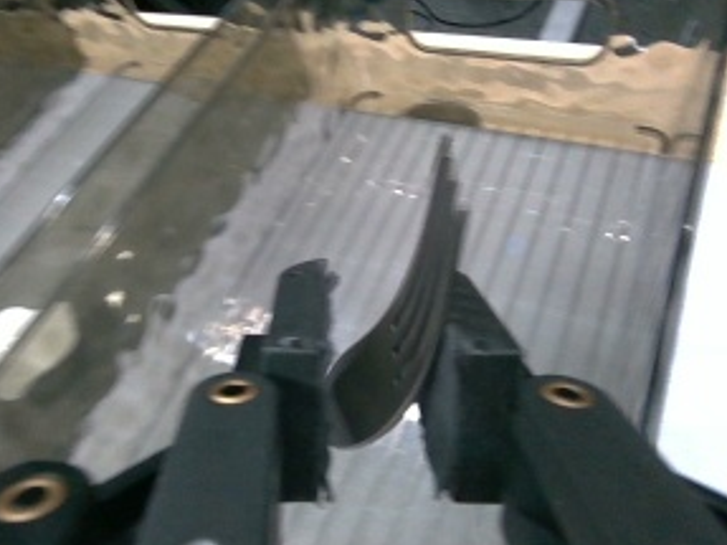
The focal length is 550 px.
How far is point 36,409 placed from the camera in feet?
0.519

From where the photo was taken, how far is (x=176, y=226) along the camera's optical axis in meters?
0.195

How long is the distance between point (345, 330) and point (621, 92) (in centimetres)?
15.2

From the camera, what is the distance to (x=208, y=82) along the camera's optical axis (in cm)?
22.2

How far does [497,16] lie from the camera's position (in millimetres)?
243

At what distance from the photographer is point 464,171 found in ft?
0.828

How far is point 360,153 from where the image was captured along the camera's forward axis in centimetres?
26.8

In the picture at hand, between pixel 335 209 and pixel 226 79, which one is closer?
pixel 226 79

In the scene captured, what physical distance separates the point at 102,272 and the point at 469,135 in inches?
6.95

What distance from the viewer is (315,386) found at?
0.074 metres

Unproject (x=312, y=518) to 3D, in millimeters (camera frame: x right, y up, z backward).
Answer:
(-17, -80, -180)

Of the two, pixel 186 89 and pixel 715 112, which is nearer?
pixel 715 112

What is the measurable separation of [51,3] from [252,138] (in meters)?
0.195

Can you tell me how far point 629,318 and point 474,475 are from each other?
5.77 inches

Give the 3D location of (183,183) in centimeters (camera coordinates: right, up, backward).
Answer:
(-6.5, 3.2, -19.3)

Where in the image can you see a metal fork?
[411,328]

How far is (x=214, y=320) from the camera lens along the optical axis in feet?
0.744
